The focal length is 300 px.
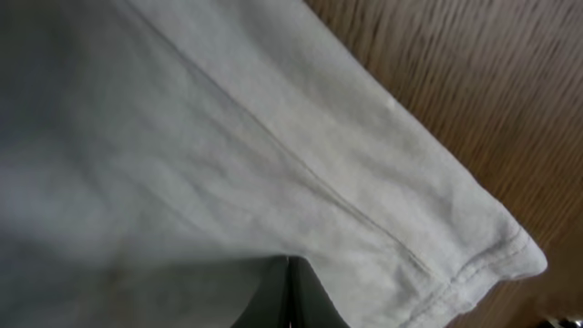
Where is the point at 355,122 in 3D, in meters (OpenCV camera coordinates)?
(0.017, -0.010, 0.077)

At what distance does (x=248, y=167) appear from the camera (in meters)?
0.077

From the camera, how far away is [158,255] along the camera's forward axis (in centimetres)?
8.5

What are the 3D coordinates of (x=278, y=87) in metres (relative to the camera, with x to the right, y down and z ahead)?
(-0.003, -0.018, 0.070)

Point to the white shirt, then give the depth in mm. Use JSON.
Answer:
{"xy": [228, 137], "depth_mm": 72}

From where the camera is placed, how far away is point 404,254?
0.322 feet

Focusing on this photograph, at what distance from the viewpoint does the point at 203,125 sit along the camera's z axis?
70 mm

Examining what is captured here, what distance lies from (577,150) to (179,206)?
0.407 feet

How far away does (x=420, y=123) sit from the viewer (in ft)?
0.261

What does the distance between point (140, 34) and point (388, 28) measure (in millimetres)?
54

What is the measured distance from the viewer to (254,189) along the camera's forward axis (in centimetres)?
8.0

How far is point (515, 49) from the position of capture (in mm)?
75

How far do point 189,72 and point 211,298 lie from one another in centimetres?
7.1

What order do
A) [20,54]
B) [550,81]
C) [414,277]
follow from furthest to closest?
[414,277], [550,81], [20,54]

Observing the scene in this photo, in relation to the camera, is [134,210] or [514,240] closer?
[134,210]

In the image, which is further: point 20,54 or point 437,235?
point 437,235

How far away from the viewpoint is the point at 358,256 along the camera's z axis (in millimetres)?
96
